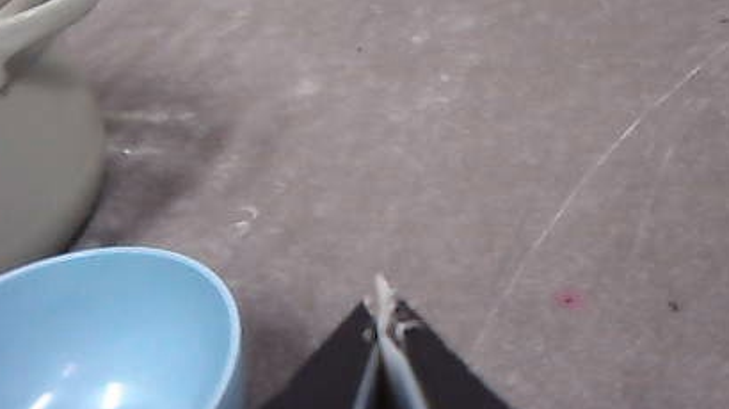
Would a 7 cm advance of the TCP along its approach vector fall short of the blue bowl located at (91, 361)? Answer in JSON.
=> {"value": true}
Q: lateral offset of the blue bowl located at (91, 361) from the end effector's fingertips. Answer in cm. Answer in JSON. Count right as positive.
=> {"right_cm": -10.4}
